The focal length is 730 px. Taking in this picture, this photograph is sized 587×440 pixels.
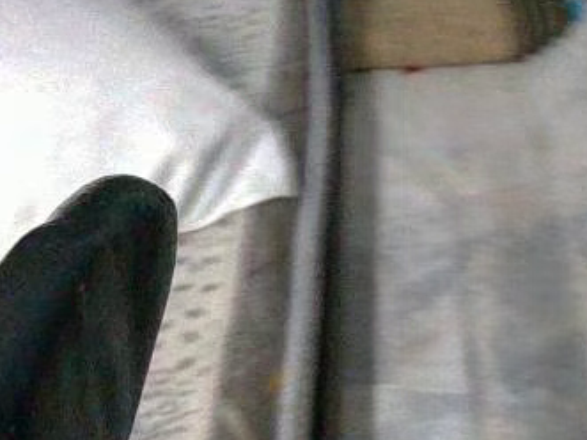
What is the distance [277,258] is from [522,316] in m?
0.465

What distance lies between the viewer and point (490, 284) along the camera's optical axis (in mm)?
879

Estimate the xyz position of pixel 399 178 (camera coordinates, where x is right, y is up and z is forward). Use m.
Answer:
(0.146, 0.057, 0.982)

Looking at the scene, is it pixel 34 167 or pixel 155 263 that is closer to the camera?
pixel 155 263

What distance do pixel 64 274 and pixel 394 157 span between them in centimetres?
95.2

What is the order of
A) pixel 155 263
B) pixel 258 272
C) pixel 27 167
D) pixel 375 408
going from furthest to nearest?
pixel 375 408 → pixel 258 272 → pixel 27 167 → pixel 155 263

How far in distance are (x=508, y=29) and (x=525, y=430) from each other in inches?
22.63

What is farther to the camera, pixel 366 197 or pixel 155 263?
pixel 366 197

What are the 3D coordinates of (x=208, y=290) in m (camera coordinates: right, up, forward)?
(-0.052, -0.043, 0.453)

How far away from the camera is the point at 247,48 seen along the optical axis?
0.585 metres

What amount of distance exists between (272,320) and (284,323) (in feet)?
0.065

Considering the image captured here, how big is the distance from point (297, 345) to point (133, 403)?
0.411 m

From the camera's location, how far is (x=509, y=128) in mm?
1012

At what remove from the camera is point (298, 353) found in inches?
19.66

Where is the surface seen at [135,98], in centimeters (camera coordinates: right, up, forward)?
(-9.2, 7.1, 42.5)

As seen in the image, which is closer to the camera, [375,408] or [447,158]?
[375,408]

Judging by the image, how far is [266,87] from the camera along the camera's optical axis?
553mm

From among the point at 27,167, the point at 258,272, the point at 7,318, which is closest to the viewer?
the point at 7,318

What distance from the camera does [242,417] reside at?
1.377 ft

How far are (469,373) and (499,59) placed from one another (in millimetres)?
490

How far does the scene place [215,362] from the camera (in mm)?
424

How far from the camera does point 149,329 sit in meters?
0.097

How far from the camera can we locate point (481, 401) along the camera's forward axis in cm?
80.7
